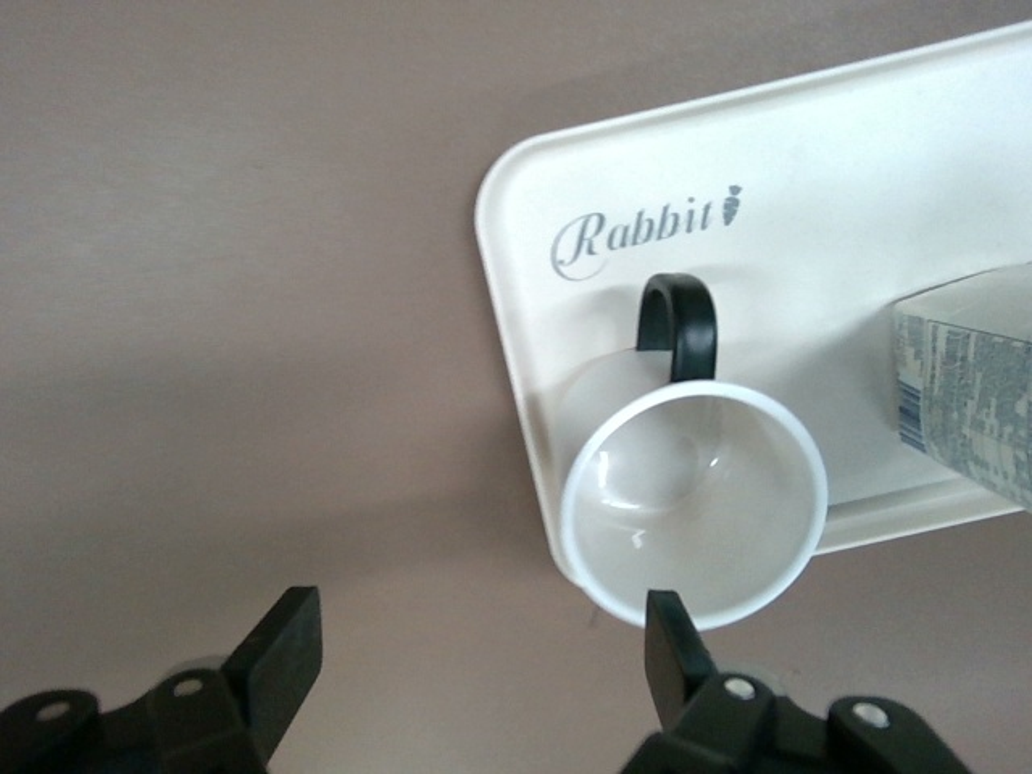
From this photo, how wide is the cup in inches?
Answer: 3.5 in
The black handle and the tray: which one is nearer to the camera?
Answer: The black handle
